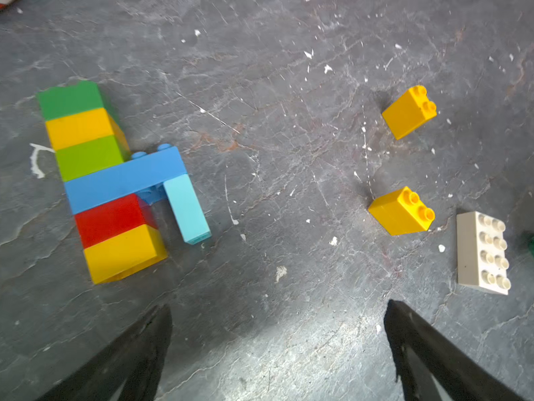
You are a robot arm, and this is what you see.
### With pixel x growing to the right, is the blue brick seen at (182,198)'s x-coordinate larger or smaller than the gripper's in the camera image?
smaller

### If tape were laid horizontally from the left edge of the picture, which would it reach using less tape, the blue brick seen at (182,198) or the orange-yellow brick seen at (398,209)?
the blue brick

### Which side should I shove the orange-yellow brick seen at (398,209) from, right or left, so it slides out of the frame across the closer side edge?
left

